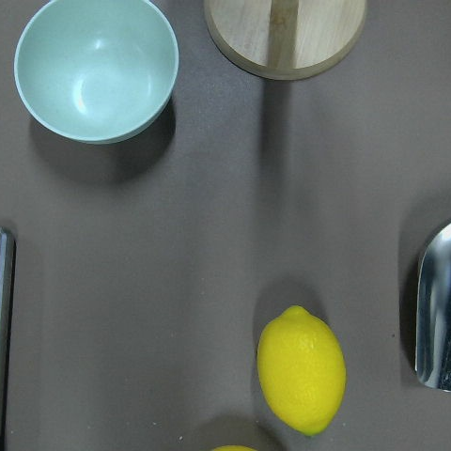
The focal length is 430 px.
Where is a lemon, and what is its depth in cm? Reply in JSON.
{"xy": [302, 373], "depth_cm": 30.5}
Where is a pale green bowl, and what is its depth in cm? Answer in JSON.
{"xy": [95, 68], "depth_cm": 40.5}
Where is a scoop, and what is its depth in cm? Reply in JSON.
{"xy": [450, 312], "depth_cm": 35.4}
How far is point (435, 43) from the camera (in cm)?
40.1
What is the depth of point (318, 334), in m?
0.316
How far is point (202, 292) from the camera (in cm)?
37.7
